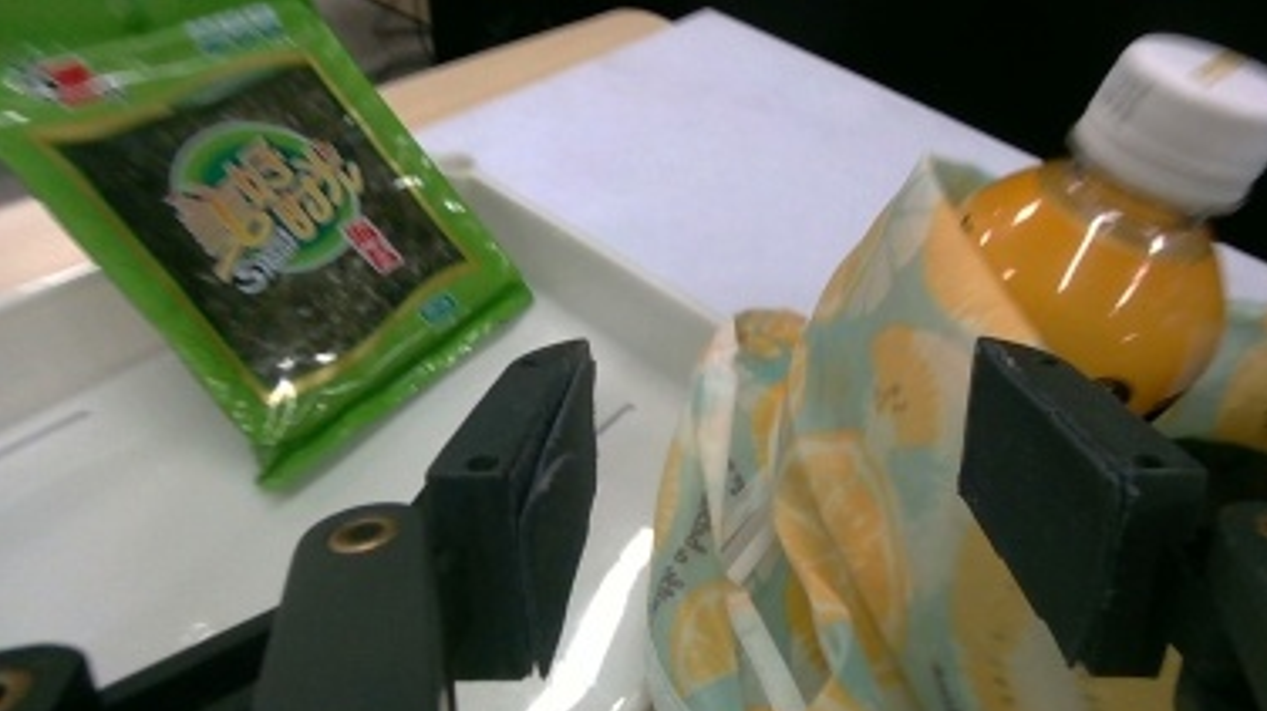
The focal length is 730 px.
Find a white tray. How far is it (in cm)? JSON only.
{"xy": [146, 540], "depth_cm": 19.6}
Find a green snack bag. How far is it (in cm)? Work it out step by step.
Pixel: (203, 136)
Opposite edges: (103, 265), (361, 75)
Span in pixels = sqrt((361 - 103)^2 + (265 - 75)^2) = 320 px
Actual span ≈ 10.5 cm
Depth = focal length * actual span / span in pixels = 730 * 10.5 / 320 = 24.0 cm
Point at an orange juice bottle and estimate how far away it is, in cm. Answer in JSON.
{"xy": [1090, 227], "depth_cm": 13.2}
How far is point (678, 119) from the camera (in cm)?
42.1
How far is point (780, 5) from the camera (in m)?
1.28
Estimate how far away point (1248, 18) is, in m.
0.91
